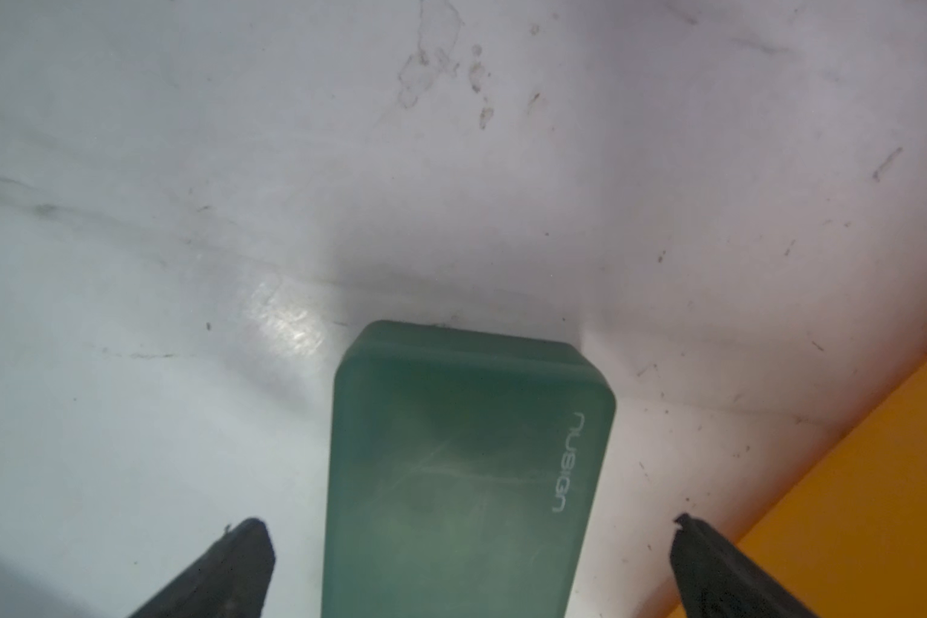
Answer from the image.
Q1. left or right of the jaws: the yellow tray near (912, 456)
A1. right

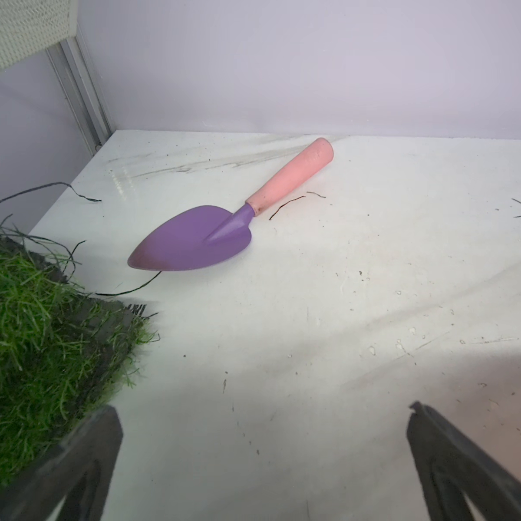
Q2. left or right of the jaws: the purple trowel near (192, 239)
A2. left

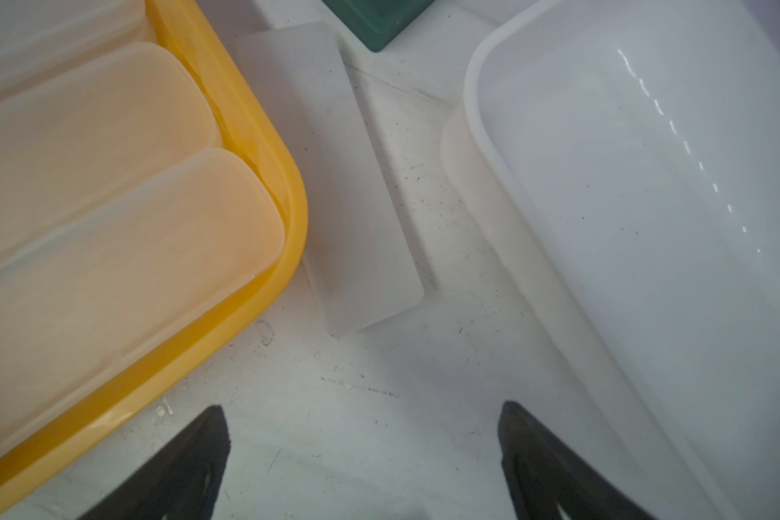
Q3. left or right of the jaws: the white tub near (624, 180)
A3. right

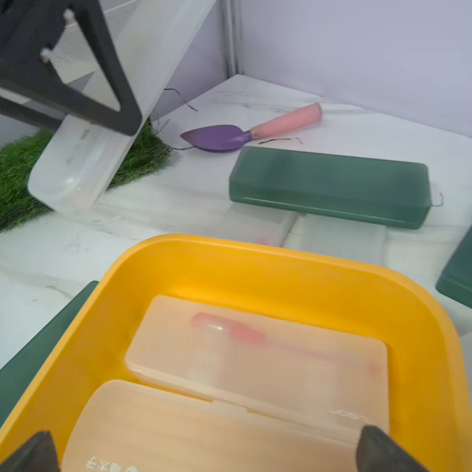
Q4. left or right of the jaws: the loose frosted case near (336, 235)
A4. right

